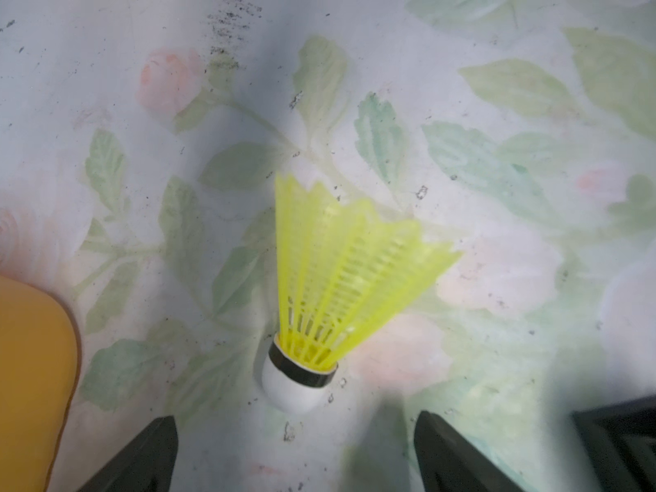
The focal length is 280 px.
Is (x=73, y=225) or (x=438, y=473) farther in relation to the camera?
(x=73, y=225)

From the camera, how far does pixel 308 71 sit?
0.482 ft

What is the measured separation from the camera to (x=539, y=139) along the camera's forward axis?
126 millimetres

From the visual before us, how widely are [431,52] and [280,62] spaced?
0.074m

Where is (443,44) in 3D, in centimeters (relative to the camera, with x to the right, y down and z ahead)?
(5.1, -8.6, 14.0)

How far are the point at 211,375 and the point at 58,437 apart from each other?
0.294ft

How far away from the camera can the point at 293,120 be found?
14.2 cm

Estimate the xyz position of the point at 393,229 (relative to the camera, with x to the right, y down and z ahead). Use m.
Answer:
(0.027, -0.006, 0.123)

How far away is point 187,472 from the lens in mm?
112

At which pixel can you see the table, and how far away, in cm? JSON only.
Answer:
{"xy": [37, 127], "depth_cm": 16.8}

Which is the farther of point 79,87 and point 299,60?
point 79,87

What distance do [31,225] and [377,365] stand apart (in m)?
0.216

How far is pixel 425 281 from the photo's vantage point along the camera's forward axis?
4.60 inches

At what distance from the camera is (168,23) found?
168mm

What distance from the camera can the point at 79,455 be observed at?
0.118 metres

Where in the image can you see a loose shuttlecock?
[340,273]

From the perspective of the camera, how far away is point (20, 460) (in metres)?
0.098

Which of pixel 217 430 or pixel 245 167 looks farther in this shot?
pixel 245 167

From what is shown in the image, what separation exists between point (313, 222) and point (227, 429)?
9.5 centimetres
